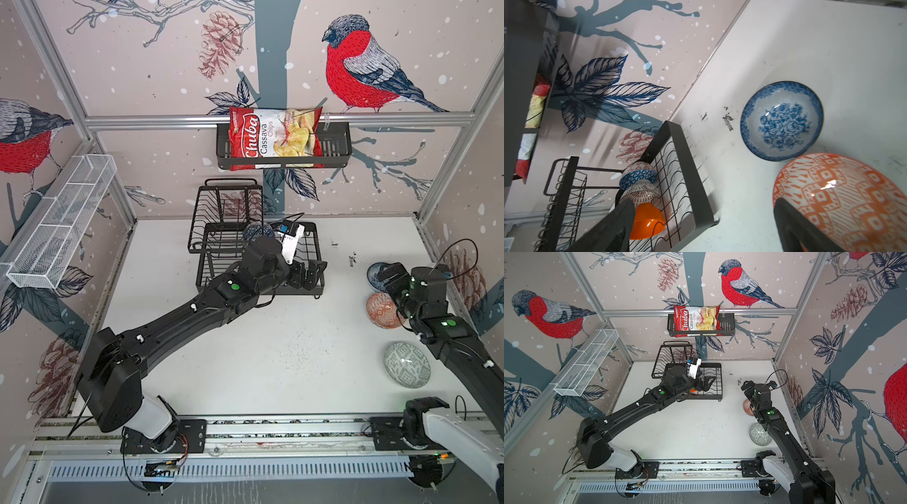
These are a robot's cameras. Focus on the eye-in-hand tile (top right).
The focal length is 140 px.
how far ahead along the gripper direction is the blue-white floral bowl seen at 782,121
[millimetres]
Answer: 166 millimetres.
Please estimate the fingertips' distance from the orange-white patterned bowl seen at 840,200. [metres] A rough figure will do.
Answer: 0.20 metres.
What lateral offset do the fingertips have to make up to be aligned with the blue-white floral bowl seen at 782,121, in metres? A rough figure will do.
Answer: Right 0.14 metres.
